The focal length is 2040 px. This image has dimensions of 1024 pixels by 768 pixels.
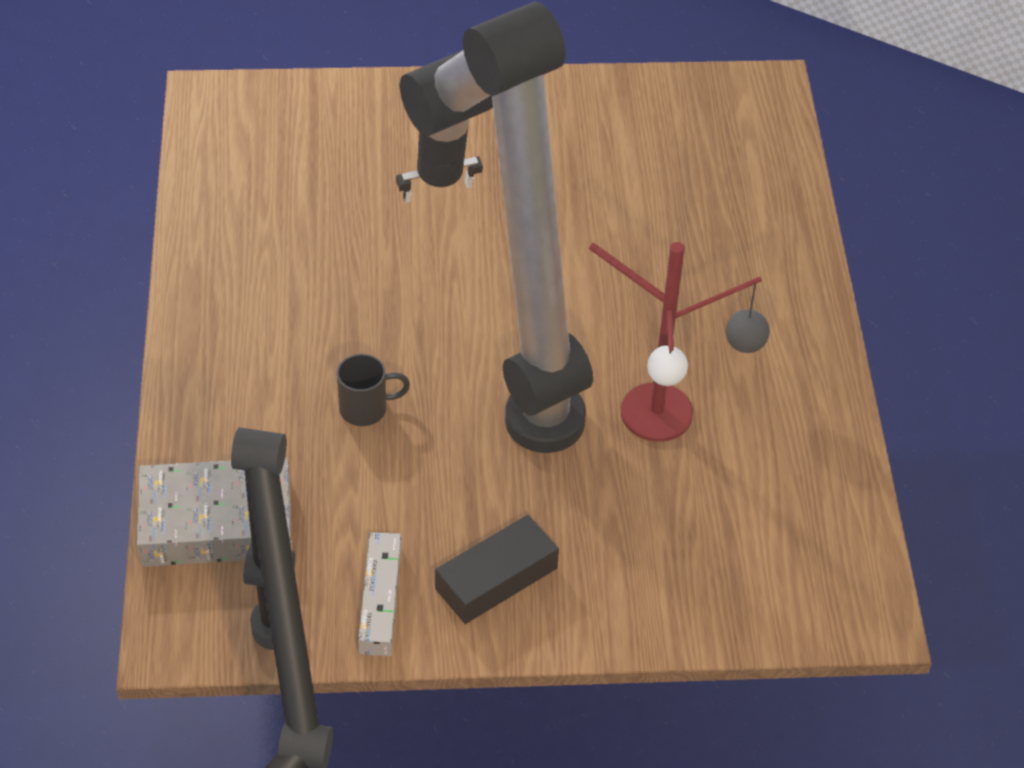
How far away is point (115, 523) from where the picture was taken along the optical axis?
392.2 cm

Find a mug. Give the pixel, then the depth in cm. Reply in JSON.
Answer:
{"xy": [365, 389], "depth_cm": 305.4}

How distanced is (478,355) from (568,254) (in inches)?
10.37

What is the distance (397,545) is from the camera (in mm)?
2933

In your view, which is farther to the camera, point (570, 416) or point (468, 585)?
point (570, 416)

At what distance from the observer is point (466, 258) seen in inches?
131.63

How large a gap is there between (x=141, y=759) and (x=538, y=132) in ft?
4.904

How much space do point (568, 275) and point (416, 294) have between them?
250mm

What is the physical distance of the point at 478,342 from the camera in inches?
127.14

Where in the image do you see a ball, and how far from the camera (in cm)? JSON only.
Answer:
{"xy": [667, 366], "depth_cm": 286.2}

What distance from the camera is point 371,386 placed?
3150mm

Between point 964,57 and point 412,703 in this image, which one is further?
point 964,57

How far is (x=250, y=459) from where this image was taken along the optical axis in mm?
2560

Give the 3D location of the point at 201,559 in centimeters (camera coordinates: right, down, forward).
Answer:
(-44.7, 25.3, 294.4)

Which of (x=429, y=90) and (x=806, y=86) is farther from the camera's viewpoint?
(x=806, y=86)

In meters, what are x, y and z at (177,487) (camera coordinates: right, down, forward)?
(-0.486, 0.150, 2.967)

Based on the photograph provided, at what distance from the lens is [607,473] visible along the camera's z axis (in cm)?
307.1

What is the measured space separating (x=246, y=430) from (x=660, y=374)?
621 millimetres

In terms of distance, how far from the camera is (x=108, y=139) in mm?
4588
